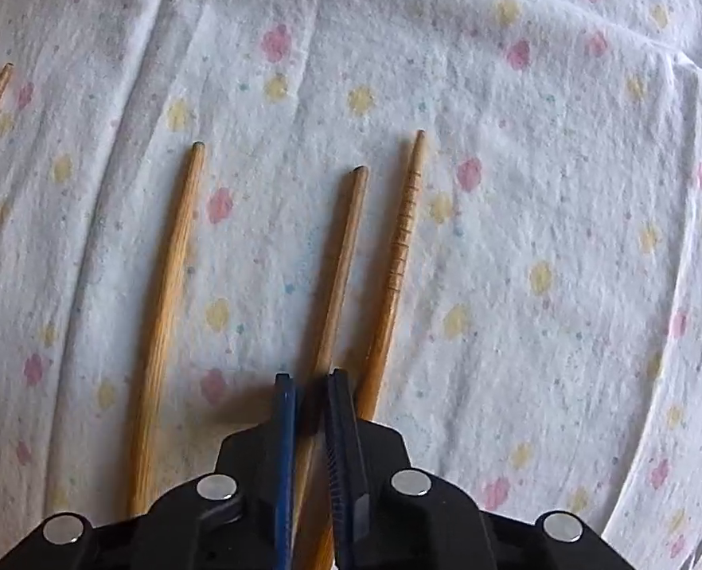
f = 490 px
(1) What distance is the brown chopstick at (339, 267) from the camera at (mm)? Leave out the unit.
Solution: 129
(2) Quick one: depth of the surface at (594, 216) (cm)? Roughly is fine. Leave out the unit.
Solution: 13
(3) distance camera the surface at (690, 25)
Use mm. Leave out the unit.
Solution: 132
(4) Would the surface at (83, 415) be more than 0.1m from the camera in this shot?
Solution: Yes
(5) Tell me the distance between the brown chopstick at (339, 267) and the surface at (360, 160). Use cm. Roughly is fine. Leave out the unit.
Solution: 3
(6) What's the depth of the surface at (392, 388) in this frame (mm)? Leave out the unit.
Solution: 130
